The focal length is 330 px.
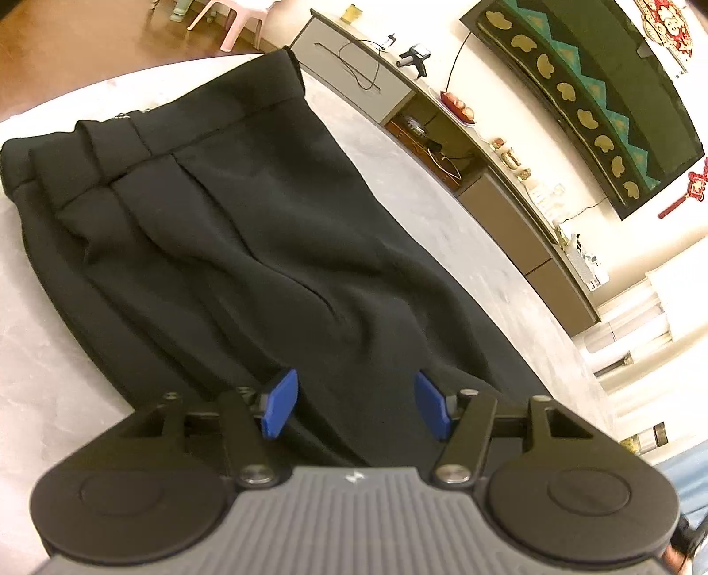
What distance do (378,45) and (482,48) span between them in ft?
1.816

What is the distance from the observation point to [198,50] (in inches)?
48.00

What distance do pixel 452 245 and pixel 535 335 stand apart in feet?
0.833

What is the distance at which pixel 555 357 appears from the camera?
570mm

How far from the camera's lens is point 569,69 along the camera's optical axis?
1090mm

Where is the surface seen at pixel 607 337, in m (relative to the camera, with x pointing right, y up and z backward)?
(1.620, -0.230, -1.676)

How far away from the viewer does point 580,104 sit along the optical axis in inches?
46.89

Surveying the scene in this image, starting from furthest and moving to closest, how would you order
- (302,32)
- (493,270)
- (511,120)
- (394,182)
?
1. (511,120)
2. (302,32)
3. (493,270)
4. (394,182)

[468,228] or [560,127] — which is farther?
[560,127]

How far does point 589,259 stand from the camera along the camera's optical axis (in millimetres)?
1759

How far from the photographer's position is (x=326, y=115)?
0.414m

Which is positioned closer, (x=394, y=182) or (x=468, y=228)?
(x=394, y=182)

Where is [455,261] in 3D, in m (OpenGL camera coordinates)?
(0.135, 0.055, -0.435)

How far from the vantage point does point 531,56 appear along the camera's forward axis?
113.5 cm

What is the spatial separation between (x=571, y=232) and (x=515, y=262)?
556 millimetres

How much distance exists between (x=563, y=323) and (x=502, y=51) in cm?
160.5

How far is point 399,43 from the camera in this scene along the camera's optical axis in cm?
138.7

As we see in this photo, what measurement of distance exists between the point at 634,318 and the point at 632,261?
1.432 ft

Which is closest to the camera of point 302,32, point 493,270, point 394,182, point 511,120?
point 394,182

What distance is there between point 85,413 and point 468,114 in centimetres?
182.7

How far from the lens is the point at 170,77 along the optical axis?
0.250 metres

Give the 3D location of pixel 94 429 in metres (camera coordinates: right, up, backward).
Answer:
(-0.120, -0.058, -0.108)

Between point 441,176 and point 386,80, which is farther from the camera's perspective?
point 441,176
